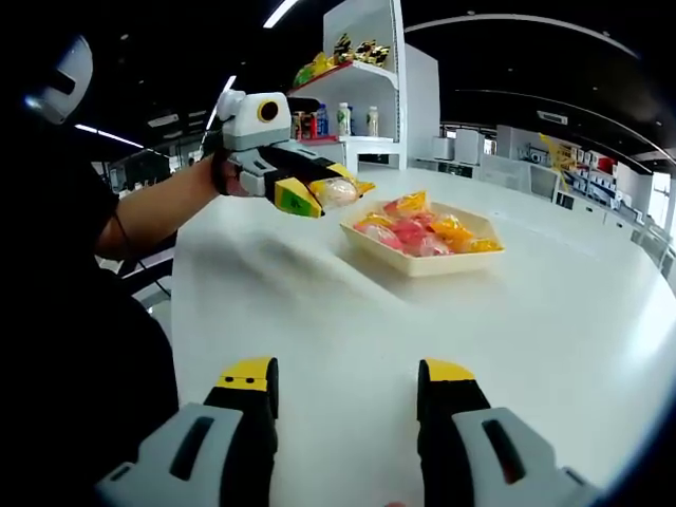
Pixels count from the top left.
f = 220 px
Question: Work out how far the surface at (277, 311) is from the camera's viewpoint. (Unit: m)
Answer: 0.183 m

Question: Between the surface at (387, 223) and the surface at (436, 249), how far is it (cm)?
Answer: 8.2 cm

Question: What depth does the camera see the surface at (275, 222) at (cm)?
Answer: 38.7 cm

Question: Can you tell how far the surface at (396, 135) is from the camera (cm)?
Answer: 99.6 cm

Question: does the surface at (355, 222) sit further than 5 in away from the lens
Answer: Yep

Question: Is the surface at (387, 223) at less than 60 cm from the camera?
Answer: Yep

